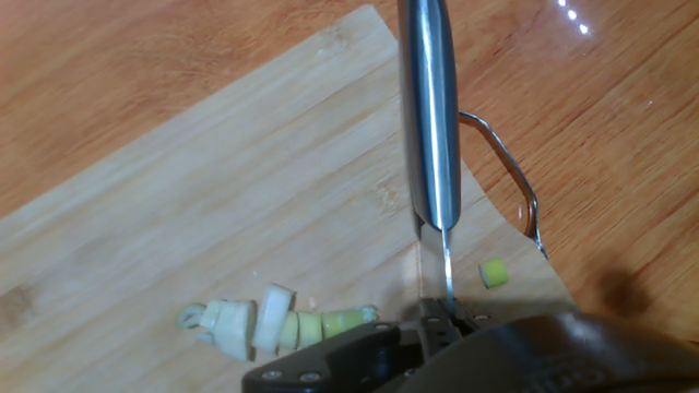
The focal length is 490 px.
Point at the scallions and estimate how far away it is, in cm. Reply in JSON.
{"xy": [277, 325], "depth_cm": 25.5}
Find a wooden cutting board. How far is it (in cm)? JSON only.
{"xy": [164, 207], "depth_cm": 27.1}
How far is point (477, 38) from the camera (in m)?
0.305
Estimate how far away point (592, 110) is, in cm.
30.1
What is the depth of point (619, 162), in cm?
29.7
